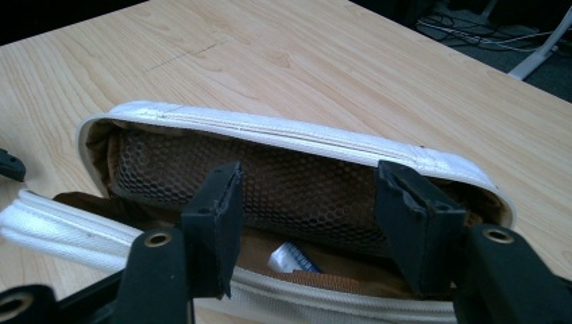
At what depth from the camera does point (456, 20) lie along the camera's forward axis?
71.19 inches

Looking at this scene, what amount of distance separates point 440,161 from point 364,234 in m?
0.056

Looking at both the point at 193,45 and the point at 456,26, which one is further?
the point at 456,26

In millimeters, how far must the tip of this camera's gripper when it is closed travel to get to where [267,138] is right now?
27

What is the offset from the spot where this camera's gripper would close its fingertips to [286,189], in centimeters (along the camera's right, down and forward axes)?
(-0.8, 0.8, 4.0)

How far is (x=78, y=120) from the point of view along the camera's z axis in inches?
10.73

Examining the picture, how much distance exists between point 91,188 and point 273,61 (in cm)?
22.2

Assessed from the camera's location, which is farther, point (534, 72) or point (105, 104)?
point (534, 72)

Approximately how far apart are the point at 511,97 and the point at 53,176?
0.445 meters

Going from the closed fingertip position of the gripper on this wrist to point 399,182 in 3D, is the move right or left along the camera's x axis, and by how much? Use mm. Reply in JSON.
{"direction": "right", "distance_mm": 24}

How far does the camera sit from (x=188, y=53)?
0.343 metres

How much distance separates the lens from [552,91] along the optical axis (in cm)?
142.2

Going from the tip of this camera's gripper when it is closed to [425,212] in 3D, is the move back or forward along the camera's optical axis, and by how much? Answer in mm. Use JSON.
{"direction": "back", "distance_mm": 41}

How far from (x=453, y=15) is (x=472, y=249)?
7.420 feet

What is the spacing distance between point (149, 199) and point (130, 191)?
0.011m

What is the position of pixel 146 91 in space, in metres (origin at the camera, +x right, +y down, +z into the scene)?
(-0.143, -0.073, 0.300)

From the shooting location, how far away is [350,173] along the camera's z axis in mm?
144

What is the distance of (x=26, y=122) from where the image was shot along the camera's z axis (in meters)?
0.269

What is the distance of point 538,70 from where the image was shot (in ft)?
4.982

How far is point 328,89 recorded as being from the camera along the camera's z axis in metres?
0.311

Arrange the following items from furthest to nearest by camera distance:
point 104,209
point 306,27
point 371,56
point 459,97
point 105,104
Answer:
point 306,27, point 371,56, point 459,97, point 105,104, point 104,209

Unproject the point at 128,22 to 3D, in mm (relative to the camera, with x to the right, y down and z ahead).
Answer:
(-204, -182, 379)

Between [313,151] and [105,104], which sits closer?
[313,151]

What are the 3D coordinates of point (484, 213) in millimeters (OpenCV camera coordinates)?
(80, 21, 117)

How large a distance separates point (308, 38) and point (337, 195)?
28.1 cm

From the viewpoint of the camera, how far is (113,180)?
0.545ft

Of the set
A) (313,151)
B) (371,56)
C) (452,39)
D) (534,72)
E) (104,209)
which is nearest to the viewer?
(313,151)
